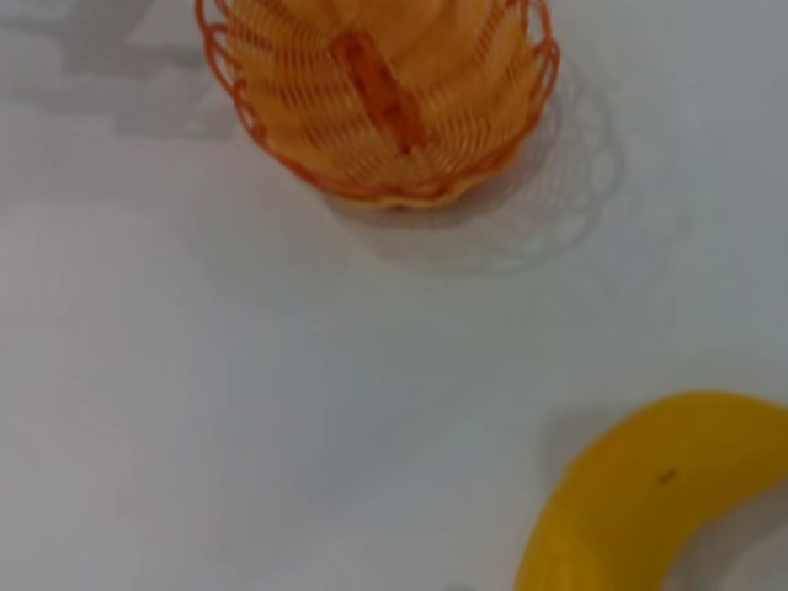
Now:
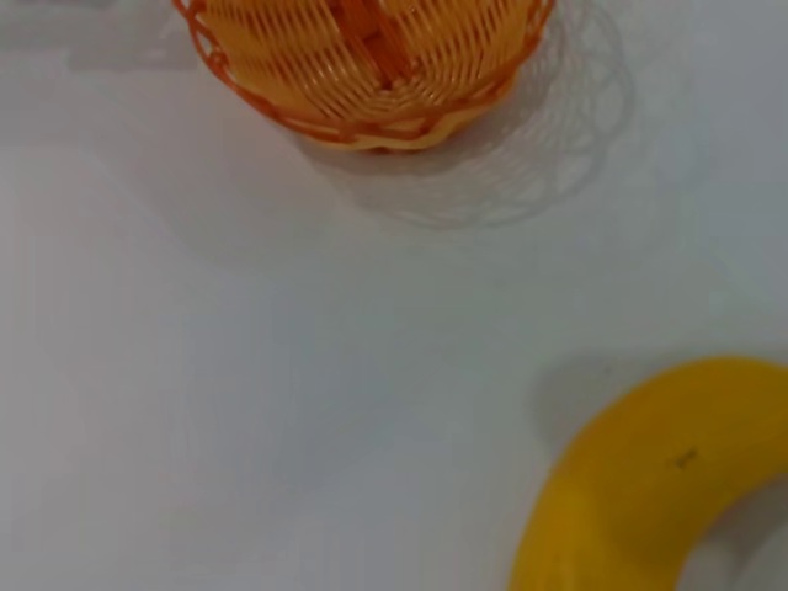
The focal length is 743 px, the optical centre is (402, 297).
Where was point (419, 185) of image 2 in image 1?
[433, 238]
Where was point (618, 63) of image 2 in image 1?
[610, 134]
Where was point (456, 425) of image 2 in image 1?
[469, 451]
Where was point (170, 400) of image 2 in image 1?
[208, 429]
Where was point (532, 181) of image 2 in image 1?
[535, 236]
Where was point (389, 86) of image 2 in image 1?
[407, 152]
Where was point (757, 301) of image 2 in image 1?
[736, 342]
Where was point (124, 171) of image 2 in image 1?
[167, 224]
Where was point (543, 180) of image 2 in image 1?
[544, 235]
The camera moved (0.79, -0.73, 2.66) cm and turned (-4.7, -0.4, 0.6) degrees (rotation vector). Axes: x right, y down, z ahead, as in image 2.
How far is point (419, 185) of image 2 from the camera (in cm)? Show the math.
Same point in image 1: (433, 238)
Lens distortion: small
Corrected for the turn = (433, 238) rotated by (4.7, 0.4, -0.6) degrees = (438, 176)
Shift in x = 438 - 419 = 19 px
Pixels from centre = 438 - 402 = 36 px
Depth = (focal length · move right - pixels from centre · move ahead) / shift = (743 · 0.79 - 36 · 2.66) / 19 = (586.97 - 95.76) / 19 = 491.21 / 19 = 25.9 cm
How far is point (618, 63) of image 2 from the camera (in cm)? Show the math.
Same point in image 1: (610, 134)
Lens distortion: small
Corrected for the turn = (610, 134) rotated by (4.7, 0.4, -0.6) degrees = (618, 66)
Shift in y = 66 - 63 = 3 px, too small to triangulate
Depth ≈ 26.4 cm
